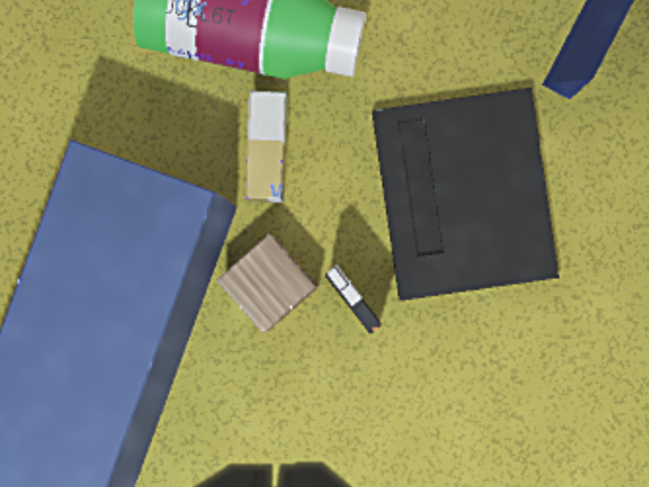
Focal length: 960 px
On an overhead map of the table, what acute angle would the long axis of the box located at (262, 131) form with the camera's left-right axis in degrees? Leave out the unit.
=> 88
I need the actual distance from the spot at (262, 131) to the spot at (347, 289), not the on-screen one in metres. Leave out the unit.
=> 0.09
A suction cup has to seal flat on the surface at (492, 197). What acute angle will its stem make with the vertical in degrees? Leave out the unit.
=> 0
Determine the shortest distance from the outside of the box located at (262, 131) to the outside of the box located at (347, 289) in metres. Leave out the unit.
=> 0.04
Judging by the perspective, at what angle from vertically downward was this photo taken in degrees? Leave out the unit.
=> 4
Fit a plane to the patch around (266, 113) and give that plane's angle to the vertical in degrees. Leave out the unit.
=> 90
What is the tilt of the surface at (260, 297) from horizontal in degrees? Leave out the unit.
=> 0
